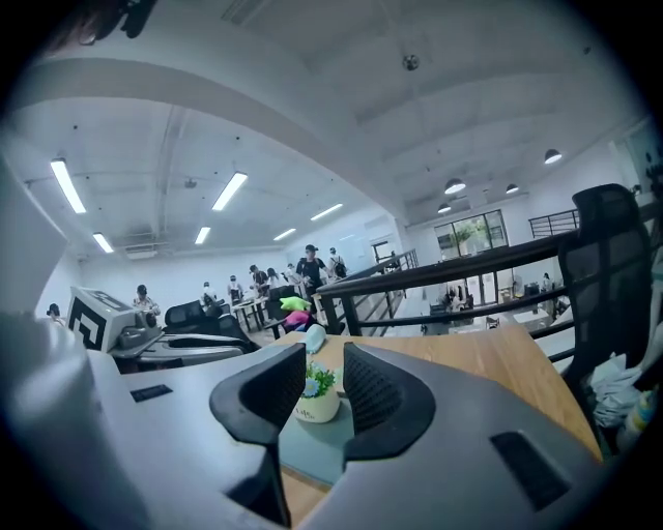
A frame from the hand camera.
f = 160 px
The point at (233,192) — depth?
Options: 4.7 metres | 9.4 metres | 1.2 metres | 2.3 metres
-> 2.3 metres
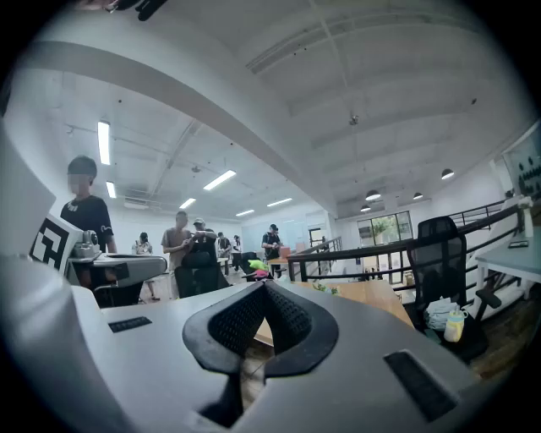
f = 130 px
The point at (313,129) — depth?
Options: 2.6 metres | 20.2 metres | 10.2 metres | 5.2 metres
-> 2.6 metres
